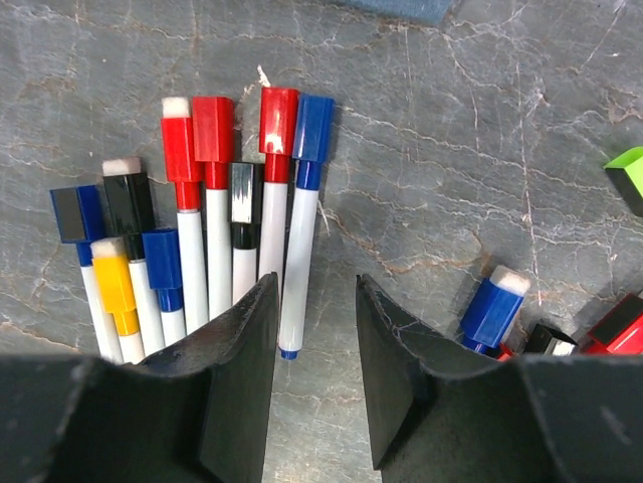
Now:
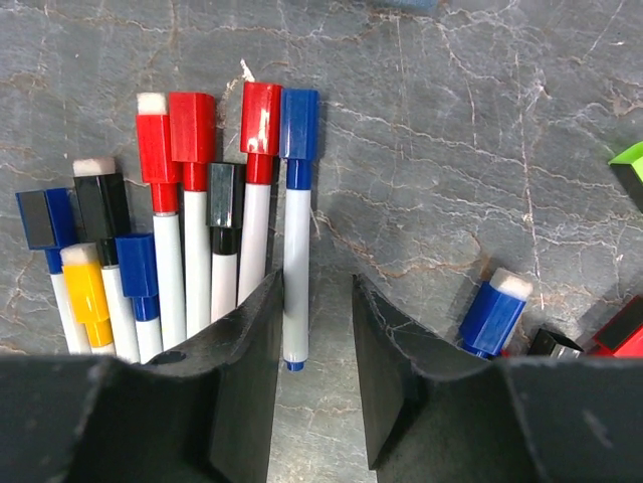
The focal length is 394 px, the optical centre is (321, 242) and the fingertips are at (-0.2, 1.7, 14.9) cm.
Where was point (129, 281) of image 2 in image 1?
[154, 274]
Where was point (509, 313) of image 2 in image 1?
[508, 308]
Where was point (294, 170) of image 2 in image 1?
[305, 171]
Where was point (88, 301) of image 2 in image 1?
[117, 292]
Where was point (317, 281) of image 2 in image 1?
[326, 276]
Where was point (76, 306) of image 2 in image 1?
[105, 297]
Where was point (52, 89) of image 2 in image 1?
[80, 91]
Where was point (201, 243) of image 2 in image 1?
[222, 238]
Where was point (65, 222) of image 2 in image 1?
[95, 218]
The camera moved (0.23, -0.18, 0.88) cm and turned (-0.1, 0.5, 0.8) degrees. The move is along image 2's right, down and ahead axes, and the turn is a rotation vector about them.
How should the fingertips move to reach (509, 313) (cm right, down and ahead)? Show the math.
Match in image 1: (508, 308)
Lens distortion: small
Without the rotation = (508, 308) rotated by (0.1, -0.5, -0.8) degrees = (505, 304)
Disparity in y = 304 - 313 = -9 px, too small to triangulate
Depth ~ 13.7 cm
Right of the camera = (x - centre x) * depth / focal length = (509 - 321) * 13.7 / 394 = 6.5 cm
Down from the camera = (y - centre y) * depth / focal length = (313 - 242) * 13.7 / 394 = 2.5 cm
From the fingertips = (right, down, depth) - fingertips = (6.5, 2.5, 13.7) - (-0.2, 1.7, 14.9) = (6.7, 0.8, -1.2) cm
Between the fingers? no
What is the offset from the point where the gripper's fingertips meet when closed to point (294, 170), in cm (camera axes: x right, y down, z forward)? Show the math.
Match in image 1: (305, 171)
Lens distortion: small
Without the rotation = (305, 171) rotated by (0.1, -0.5, -0.8) degrees = (301, 171)
Disparity in x = 301 - 294 = 7 px, too small to triangulate
Depth ~ 13.6 cm
Right of the camera = (x - centre x) * depth / focal length = (294 - 321) * 13.6 / 394 = -0.9 cm
Down from the camera = (y - centre y) * depth / focal length = (170 - 242) * 13.6 / 394 = -2.5 cm
From the fingertips = (right, down, depth) - fingertips = (-0.9, -2.5, 13.6) - (-0.2, 1.7, 14.9) = (-0.7, -4.2, -1.3) cm
Between the fingers? no
